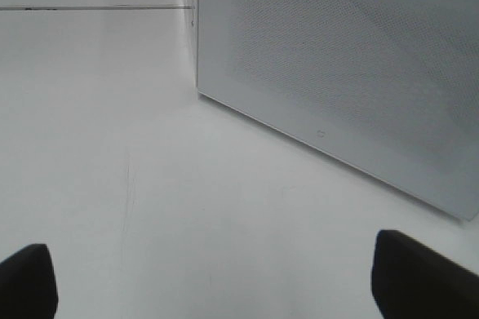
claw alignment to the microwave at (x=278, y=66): Right: 6.7 cm, then up: 2.3 cm
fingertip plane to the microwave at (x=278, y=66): 31.4 cm
